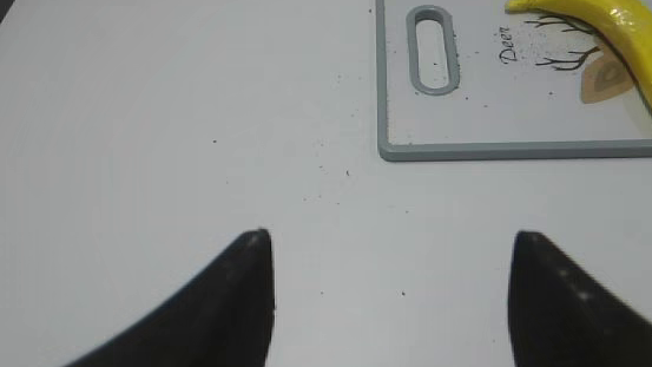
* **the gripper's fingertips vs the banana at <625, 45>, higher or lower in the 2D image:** lower
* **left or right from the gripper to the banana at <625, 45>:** right
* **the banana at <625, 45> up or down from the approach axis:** down
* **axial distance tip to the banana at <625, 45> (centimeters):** 34.9
